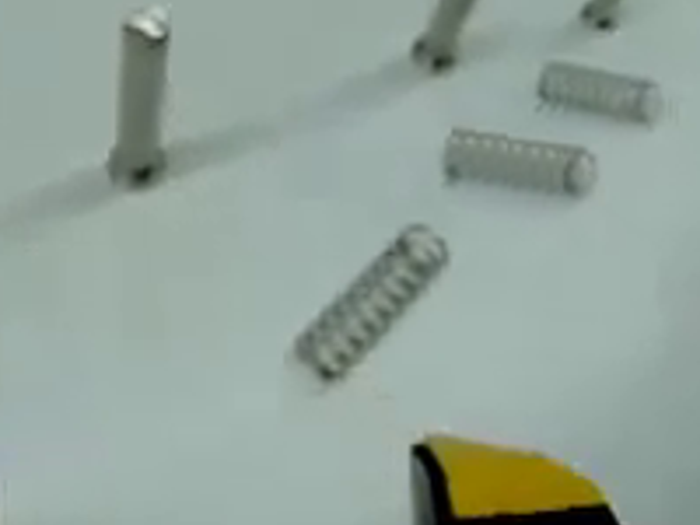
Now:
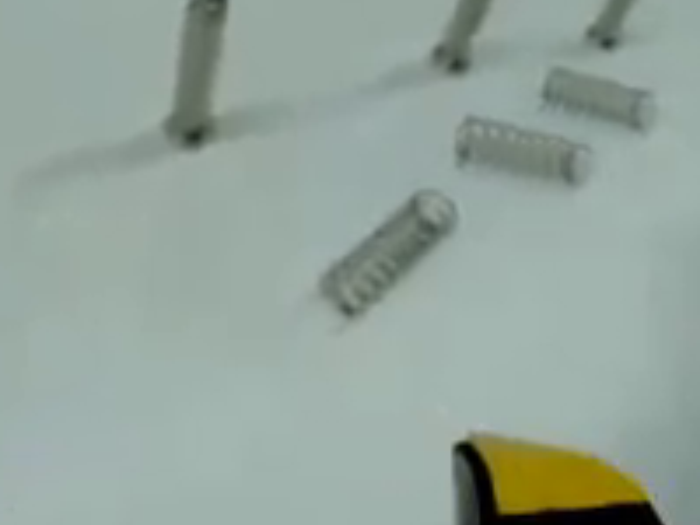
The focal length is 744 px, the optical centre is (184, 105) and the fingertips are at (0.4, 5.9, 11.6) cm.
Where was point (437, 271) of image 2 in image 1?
[427, 315]
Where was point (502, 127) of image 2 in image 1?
[495, 138]
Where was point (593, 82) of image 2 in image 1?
[593, 75]
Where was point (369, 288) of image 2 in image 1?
[351, 350]
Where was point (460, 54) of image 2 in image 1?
[444, 50]
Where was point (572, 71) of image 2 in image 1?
[570, 65]
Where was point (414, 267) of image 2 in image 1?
[402, 316]
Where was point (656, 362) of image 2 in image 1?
[671, 395]
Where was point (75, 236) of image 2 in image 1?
[13, 303]
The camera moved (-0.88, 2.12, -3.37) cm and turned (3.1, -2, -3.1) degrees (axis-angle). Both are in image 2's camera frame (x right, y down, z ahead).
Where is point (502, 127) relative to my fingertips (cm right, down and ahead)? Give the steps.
Match in image 1: (495, 138)
Lens distortion: large, but it has little effect on this depth
With the camera's turn undone = (495, 138) rotated by (-3.1, 2, 3.1) degrees = (524, 197)
Shift in y = 197 - 127 = 70 px
Pixels from centre = 197 - 105 = 92 px
Depth = (focal length × move down - pixels from centre × move ahead) / shift = (744 × 2.12 - 92 × (-3.37)) / 70 = (1577.28 - (-310.04)) / 70 = 1887.32 / 70 = 27.0 cm
Right of the camera ≈ 12.3 cm
Down from the camera ≈ 0.9 cm
From the fingertips = (right, down, depth) - fingertips = (12.3, 0.9, 27.0) - (0.4, 5.9, 11.6) = (11.9, -5.0, 15.4) cm
Would closing now pinch that exact spot? no
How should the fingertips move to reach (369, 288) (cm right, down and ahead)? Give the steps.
Match in image 1: (351, 350)
Lens distortion: large, but it has little effect on this depth
With the camera's turn undone = (351, 350) rotated by (-3.1, 2, 3.1) degrees = (367, 407)
Shift in y = 407 - 288 = 119 px
Pixels from centre = 407 - 105 = 302 px
Depth = (focal length × move down - pixels from centre × move ahead) / shift = (744 × 2.12 - 302 × (-3.37)) / 119 = (1577.28 - (-1017.74)) / 119 = 2595.02 / 119 = 21.8 cm
Right of the camera ≈ 5.7 cm
Down from the camera ≈ 5.6 cm
From the fingertips = (right, down, depth) - fingertips = (5.7, 5.6, 21.8) - (0.4, 5.9, 11.6) = (5.3, -0.3, 10.2) cm
Would closing now pinch that exact spot? no
